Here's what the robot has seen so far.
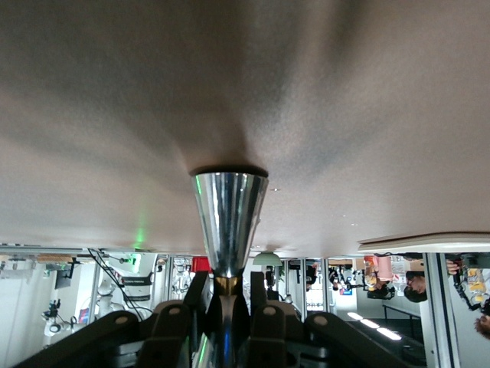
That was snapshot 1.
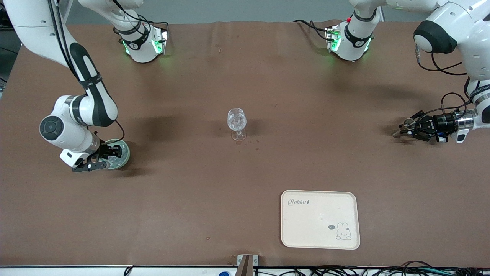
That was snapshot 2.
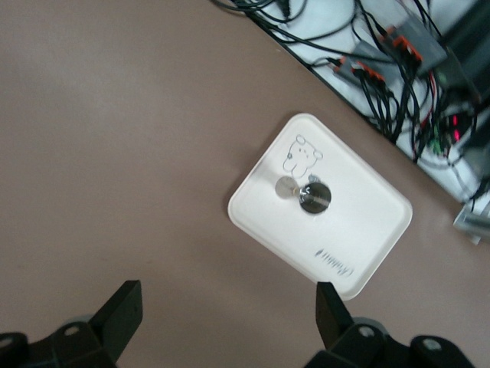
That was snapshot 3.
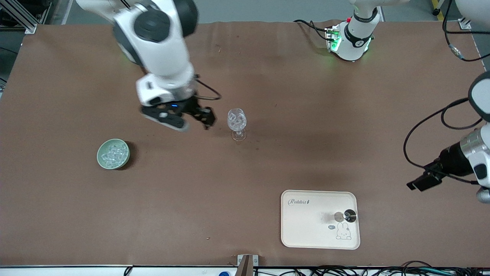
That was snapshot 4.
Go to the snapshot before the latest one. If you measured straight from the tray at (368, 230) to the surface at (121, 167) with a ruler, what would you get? 0.447 m
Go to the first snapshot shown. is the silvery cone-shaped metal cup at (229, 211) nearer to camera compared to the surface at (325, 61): No
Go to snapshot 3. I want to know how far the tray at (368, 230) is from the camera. 0.555 m
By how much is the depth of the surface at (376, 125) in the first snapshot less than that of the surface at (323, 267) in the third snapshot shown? 0.448 m
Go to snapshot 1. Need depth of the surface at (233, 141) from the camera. 0.112 m
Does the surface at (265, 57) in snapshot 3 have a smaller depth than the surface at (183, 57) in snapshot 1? No
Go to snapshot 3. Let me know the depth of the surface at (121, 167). 0.453 m
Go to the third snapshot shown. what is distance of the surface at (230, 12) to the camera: 0.457 m
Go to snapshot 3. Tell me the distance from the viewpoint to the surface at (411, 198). 0.566 m
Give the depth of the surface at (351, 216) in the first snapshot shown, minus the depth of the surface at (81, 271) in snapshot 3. -0.184 m
